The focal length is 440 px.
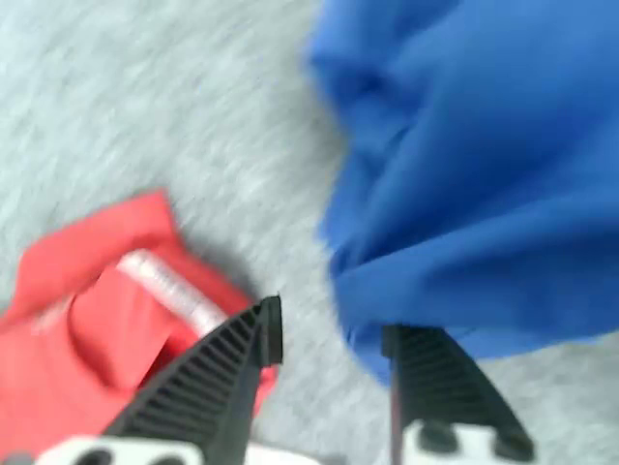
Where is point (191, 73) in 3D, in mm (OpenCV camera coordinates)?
(-56, -77, 210)

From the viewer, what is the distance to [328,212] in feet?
0.643

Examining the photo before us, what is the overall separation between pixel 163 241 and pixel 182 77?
0.080 m

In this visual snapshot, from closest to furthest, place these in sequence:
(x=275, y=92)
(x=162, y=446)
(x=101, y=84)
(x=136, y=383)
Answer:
(x=162, y=446) → (x=136, y=383) → (x=275, y=92) → (x=101, y=84)

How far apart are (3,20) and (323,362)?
25.4cm

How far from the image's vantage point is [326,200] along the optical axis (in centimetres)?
19.8

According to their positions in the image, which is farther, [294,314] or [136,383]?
[294,314]

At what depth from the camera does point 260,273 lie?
21.2 centimetres

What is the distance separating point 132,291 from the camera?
0.608ft

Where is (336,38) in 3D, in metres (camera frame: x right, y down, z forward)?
(0.011, -0.079, 0.176)

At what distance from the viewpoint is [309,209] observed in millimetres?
201

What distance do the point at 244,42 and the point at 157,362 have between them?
146 millimetres

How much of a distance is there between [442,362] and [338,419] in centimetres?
12.7

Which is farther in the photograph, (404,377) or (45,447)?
(45,447)

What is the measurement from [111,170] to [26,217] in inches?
2.62

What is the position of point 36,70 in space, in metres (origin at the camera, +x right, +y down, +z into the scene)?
(-0.148, -0.089, 0.237)

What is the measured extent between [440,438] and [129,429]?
55 millimetres

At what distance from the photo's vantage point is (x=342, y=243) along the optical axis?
188 millimetres

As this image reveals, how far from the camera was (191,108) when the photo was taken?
0.212 metres

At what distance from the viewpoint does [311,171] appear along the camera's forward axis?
0.198m

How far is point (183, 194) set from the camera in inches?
8.62

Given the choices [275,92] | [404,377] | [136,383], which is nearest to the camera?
[404,377]
